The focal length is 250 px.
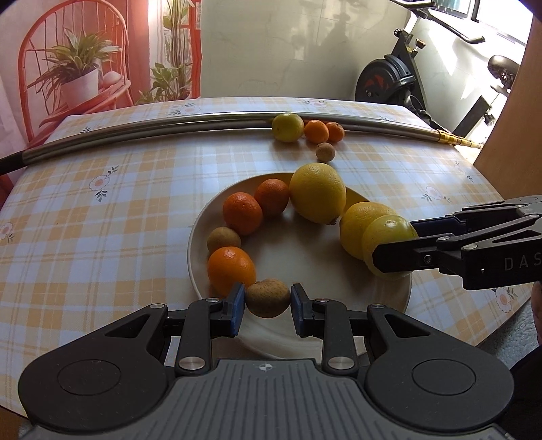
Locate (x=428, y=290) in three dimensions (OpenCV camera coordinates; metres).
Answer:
(0.169, 0.065, 0.220)

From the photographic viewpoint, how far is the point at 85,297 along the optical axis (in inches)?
7.14

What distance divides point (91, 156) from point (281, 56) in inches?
52.06

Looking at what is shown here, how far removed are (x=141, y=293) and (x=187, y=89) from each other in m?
1.14

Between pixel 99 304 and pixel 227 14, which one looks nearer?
pixel 99 304

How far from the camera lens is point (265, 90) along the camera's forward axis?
1.38 metres

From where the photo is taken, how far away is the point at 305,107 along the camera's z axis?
47.7 centimetres

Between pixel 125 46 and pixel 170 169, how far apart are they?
2.229 feet

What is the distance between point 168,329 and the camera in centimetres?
8.7

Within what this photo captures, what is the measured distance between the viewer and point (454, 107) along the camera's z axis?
0.94m

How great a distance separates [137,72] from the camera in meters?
0.70

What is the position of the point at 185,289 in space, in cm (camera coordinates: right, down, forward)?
(-6.8, 5.1, 20.4)

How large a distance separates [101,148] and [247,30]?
1.21 meters

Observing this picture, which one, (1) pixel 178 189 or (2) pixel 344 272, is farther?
(1) pixel 178 189

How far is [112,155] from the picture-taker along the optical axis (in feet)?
1.04

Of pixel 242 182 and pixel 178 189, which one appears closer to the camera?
pixel 242 182

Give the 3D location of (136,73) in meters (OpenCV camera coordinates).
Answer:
(-0.465, -0.554, 0.690)

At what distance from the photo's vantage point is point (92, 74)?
50.4 cm

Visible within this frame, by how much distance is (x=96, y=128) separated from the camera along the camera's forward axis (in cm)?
37.3

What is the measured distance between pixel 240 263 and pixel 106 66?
79.1 cm

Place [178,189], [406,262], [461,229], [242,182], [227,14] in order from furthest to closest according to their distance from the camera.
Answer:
[227,14] > [178,189] > [242,182] > [461,229] > [406,262]

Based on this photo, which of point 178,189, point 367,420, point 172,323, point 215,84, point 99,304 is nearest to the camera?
point 367,420

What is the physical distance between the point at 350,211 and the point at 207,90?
1.38 m
